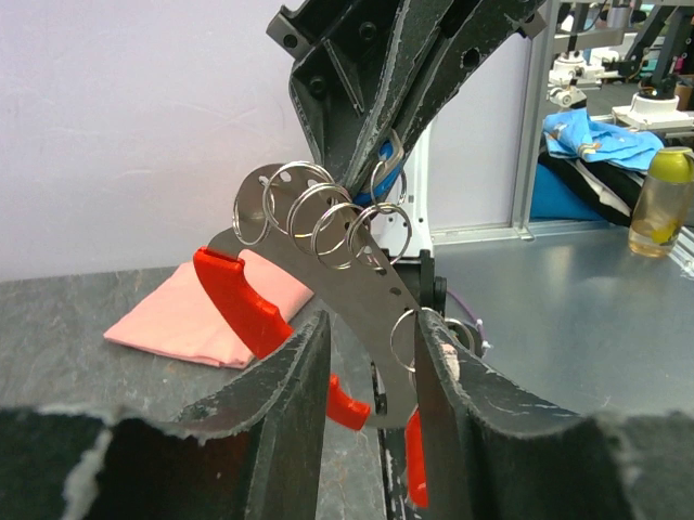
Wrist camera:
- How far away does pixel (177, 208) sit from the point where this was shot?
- about 83.6 centimetres
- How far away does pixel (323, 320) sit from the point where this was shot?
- about 13.7 centimetres
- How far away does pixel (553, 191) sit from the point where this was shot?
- about 83.0 centimetres
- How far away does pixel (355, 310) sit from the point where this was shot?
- about 16.5 centimetres
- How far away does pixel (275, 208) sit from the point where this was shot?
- about 15.4 centimetres
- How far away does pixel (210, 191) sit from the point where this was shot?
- about 82.2 centimetres
